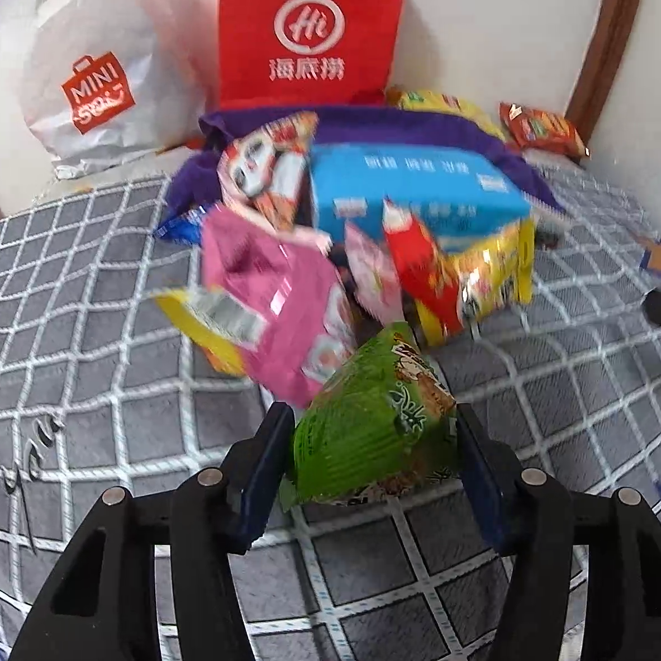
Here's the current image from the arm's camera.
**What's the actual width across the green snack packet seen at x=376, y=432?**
49 mm.

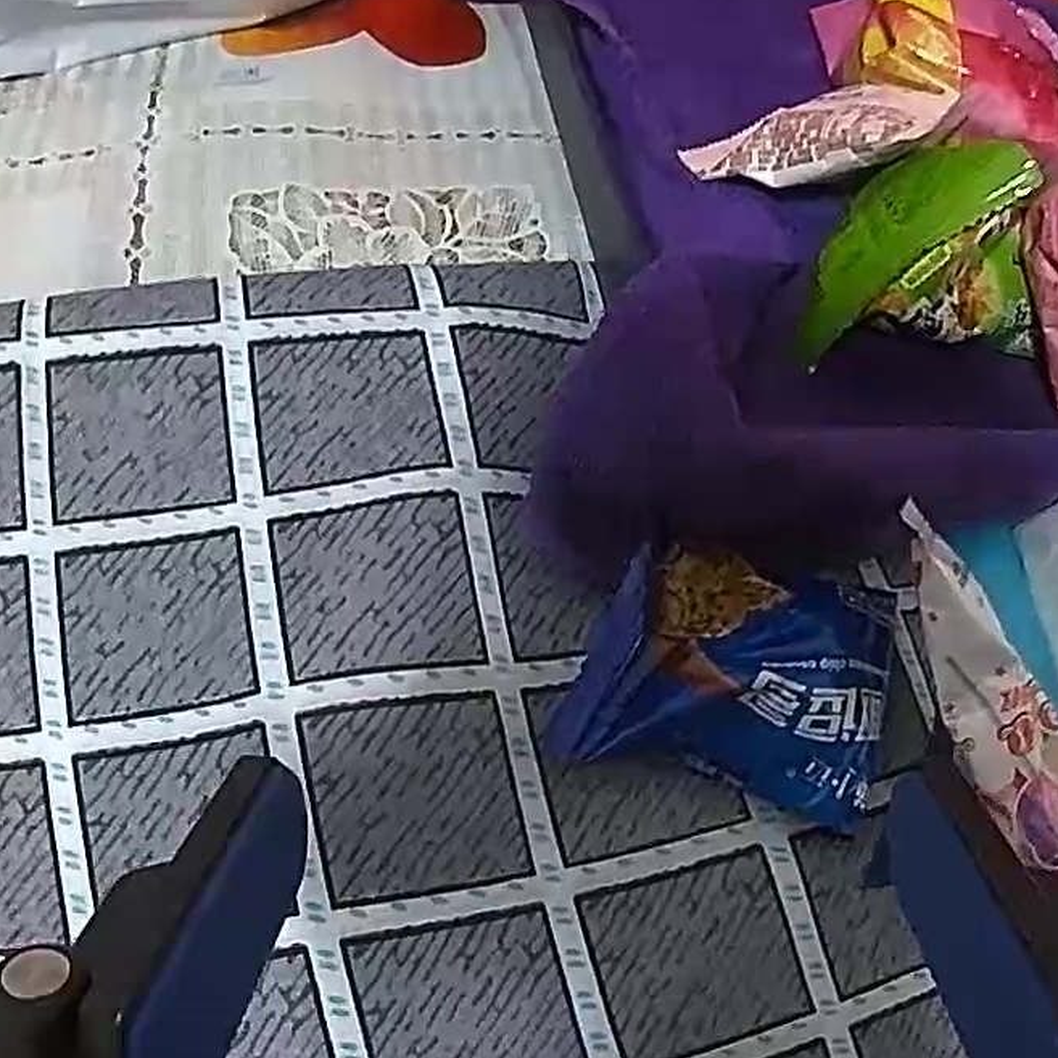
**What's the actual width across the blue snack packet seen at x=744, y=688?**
40 mm.

